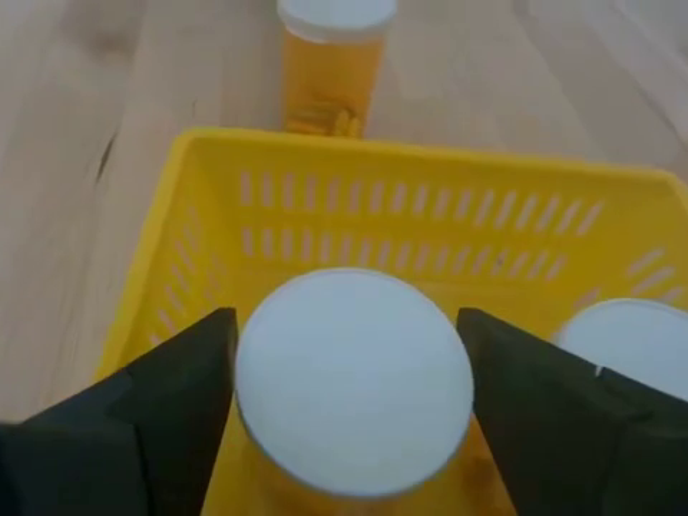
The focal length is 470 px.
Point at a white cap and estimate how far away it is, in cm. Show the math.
Position in the image: (356, 370)
Edges: (235, 382), (472, 382)
Apparent span = 472 - 235 = 237 px
Physical span ≈ 4.5 cm
Distance = focal length * physical span / apparent span = 470 * 4.5 / 237 = 8.9 cm
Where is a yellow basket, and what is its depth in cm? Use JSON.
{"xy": [525, 237], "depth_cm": 15.9}
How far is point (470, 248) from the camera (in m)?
0.165
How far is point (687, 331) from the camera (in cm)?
9.8
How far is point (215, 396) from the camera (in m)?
0.087
